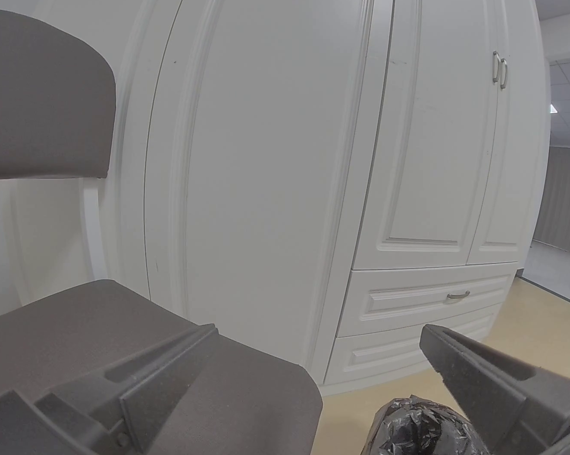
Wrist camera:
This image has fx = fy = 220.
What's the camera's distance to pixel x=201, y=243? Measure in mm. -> 388 millimeters.
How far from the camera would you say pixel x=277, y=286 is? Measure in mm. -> 435 millimeters.
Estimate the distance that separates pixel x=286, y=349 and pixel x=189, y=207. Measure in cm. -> 37.1 centimeters.
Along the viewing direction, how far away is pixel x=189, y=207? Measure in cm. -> 36.8 centimeters.
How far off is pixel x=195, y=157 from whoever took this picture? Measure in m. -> 0.347 meters.
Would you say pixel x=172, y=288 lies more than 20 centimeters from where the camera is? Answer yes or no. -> Yes.
